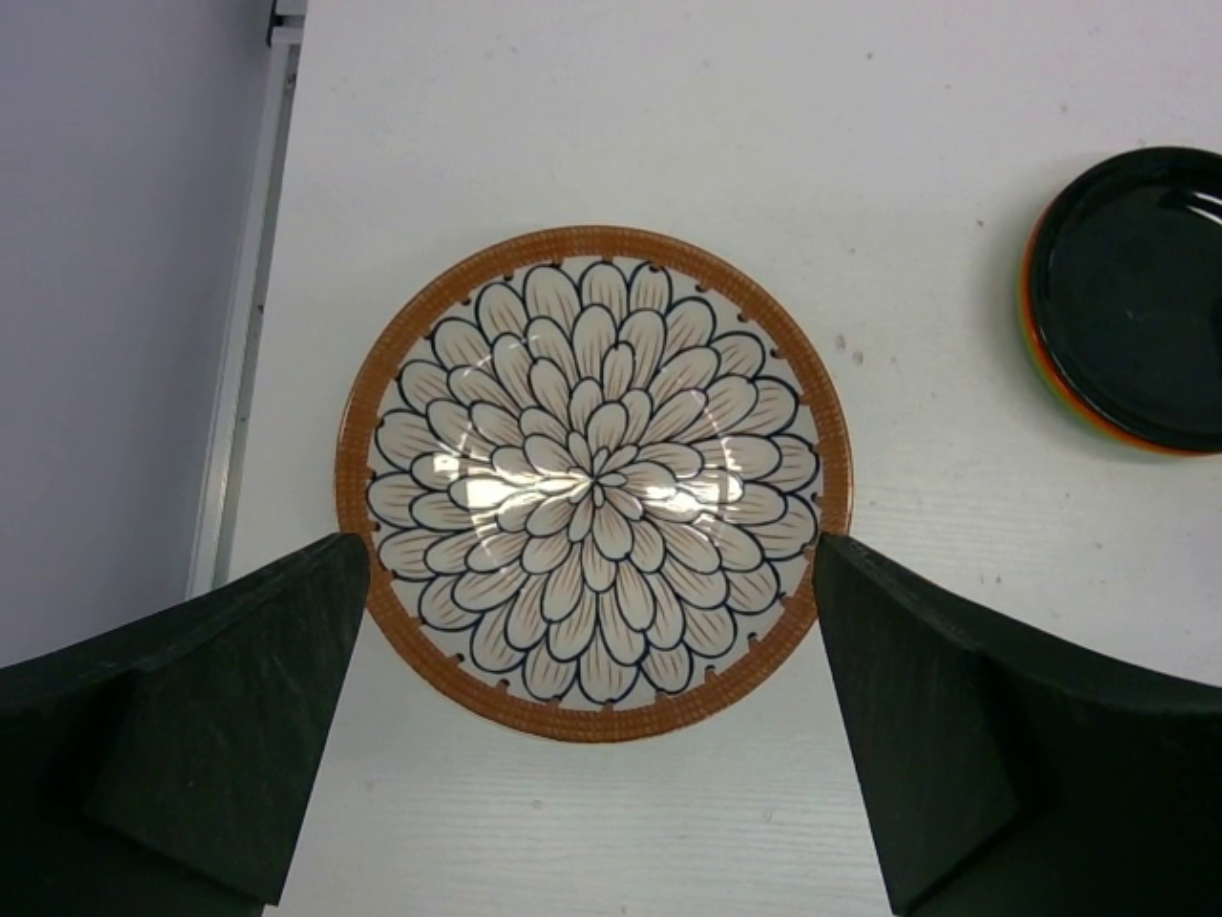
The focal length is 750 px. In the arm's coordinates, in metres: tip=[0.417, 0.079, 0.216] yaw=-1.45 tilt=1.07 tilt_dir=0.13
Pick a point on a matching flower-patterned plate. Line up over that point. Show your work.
Matching flower-patterned plate: pixel (592, 467)
Spot straight below the gripper: (607, 581)
Gap right in the image ~ -0.006 m
Gap up in the image ~ 0.048 m
Image right, in the arm's axes = (cos(yaw), sin(yaw)) = (cos(-1.45), sin(-1.45)) = (0.121, -0.993)
Image up, in the arm's axes = (-sin(yaw), cos(yaw)) = (0.993, 0.121)
Move = gap right * image right + gap up * image up = -0.006 * (0.121, -0.993) + 0.048 * (0.993, 0.121) = (0.047, 0.012) m
New position = tip + move = (0.417, 0.079) + (0.047, 0.012) = (0.464, 0.091) m
Length of the move = sqrt(0.047**2 + 0.012**2) = 0.049 m
Lined up before moving (within 0.02 m)? 0.049 >= 0.02, so no
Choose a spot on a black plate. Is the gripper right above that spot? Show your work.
Black plate: pixel (1127, 249)
Spot straight below the gripper: (607, 581)
Gap right in the image ~ 0.253 m
Gap up in the image ~ 0.160 m
Image right, in the arm's axes = (cos(yaw), sin(yaw)) = (cos(-1.45), sin(-1.45)) = (0.121, -0.993)
Image up, in the arm's axes = (-sin(yaw), cos(yaw)) = (0.993, 0.121)
Move = gap right * image right + gap up * image up = 0.253 * (0.121, -0.993) + 0.160 * (0.993, 0.121) = (0.189, -0.232) m
New position = tip + move = (0.417, 0.079) + (0.189, -0.232) = (0.606, -0.153) m
Length of the move = sqrt(0.189**2 + (-0.232)**2) = 0.299 m
Lined up (within 0.02 m)? 0.299 >= 0.02, so no
